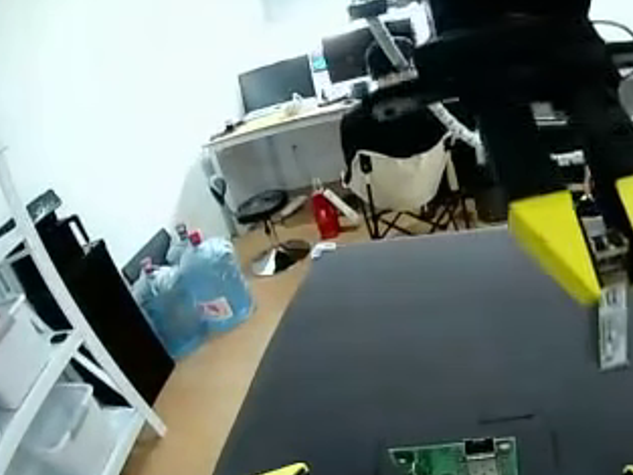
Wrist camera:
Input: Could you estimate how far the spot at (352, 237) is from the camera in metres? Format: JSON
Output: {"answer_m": 2.47}
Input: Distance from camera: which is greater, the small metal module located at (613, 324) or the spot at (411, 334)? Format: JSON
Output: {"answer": "spot at (411, 334)"}
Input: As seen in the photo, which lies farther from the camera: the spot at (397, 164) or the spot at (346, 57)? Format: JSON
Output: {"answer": "spot at (346, 57)"}
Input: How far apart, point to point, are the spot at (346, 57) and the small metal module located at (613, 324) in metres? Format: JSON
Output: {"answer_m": 2.87}
